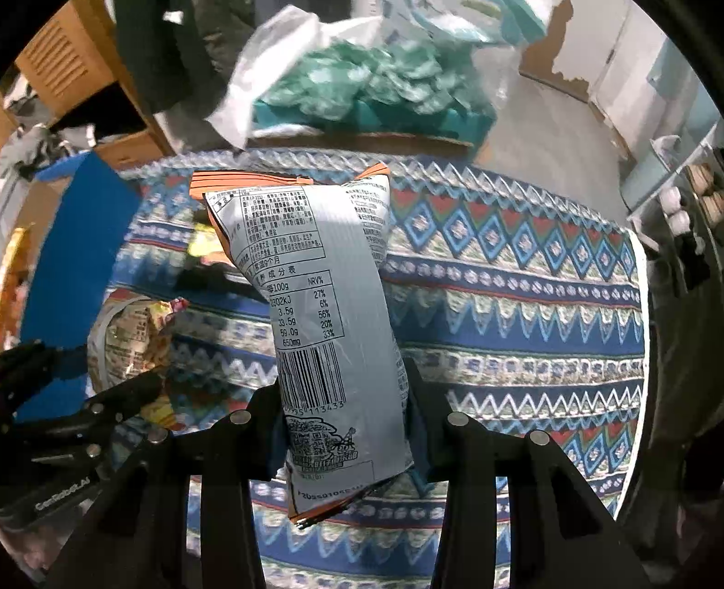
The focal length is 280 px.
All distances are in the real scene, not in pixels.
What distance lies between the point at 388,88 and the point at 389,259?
22.0 centimetres

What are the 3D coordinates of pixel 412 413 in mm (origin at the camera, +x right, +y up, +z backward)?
(17, -39, -85)

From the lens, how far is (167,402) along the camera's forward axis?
0.423 ft

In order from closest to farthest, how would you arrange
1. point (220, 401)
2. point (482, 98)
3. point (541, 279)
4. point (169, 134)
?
point (220, 401)
point (541, 279)
point (482, 98)
point (169, 134)

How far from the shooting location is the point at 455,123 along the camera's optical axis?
1.079ft

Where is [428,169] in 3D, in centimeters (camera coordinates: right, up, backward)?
(6.4, 11.7, -24.4)

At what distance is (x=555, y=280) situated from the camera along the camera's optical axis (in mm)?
231

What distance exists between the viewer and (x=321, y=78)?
0.253 m

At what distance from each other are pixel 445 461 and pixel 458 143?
0.417 metres

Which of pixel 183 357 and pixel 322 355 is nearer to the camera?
pixel 322 355

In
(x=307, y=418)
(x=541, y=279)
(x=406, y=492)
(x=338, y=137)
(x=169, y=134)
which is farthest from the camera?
(x=169, y=134)

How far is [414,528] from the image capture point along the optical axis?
0.167 m

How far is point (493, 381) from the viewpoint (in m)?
0.213

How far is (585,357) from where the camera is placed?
206mm

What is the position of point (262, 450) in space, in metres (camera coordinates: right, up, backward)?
(-0.026, -0.042, -0.065)

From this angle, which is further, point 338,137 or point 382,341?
point 338,137

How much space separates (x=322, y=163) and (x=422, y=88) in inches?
6.37

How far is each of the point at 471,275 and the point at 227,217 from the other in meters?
0.211

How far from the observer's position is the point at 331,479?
8.0 centimetres

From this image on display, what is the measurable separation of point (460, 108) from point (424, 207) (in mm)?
190

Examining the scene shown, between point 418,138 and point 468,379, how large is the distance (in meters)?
0.328

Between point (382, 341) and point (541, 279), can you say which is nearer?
point (382, 341)

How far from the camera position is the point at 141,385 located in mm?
112
